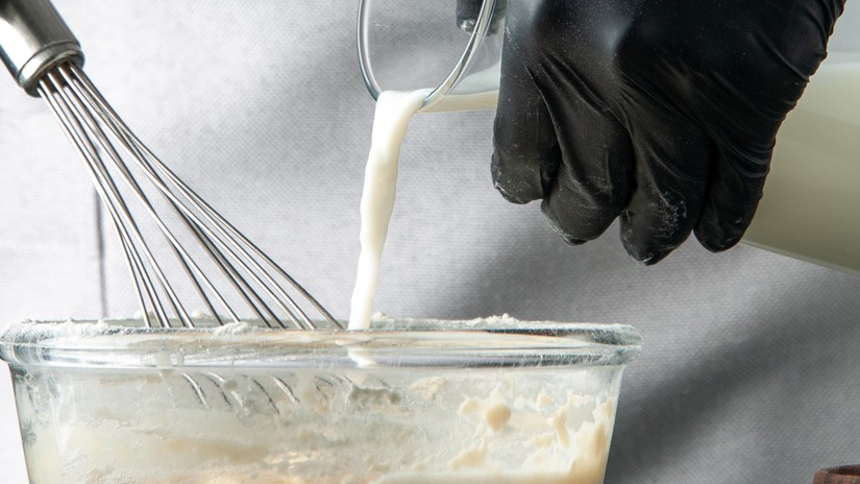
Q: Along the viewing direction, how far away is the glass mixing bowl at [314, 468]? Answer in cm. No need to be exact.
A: About 74cm from the camera.
